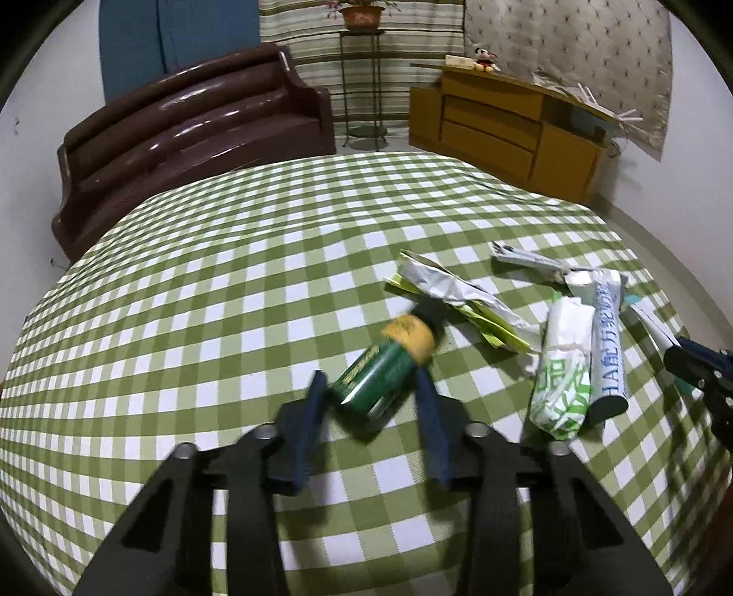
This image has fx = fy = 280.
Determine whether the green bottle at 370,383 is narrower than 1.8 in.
yep
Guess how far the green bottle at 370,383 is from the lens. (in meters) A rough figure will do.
0.10
